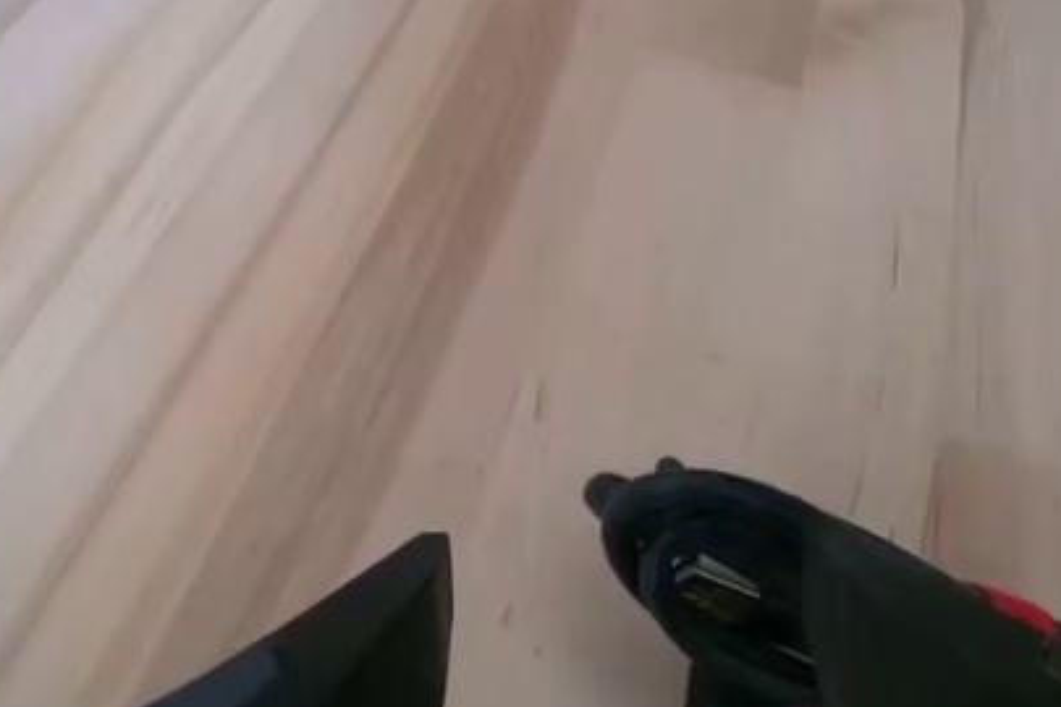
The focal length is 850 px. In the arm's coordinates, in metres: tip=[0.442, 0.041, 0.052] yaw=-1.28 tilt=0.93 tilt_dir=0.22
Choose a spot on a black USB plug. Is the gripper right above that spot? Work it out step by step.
Black USB plug: pixel (703, 580)
Spot straight below the gripper: (585, 697)
Offset right in the picture: about 0.013 m
Offset up in the picture: about 0.008 m
Picture right, in the arm's axes = (cos(yaw), sin(yaw)) = (cos(-1.28), sin(-1.28)) = (0.287, -0.958)
Picture up, in the arm's axes = (-sin(yaw), cos(yaw)) = (0.958, 0.287)
Move = offset right * picture right + offset up * picture up = 0.013 * (0.287, -0.958) + 0.008 * (0.958, 0.287) = (0.011, -0.010) m
Goal = tip + move = (0.442, 0.041) + (0.011, -0.010) = (0.453, 0.031) m
Distance to move = sqrt(0.011^2 + (-0.010)^2) = 0.015 m
Lined up (within 0.02 m)? 0.015 < 0.02, so yes
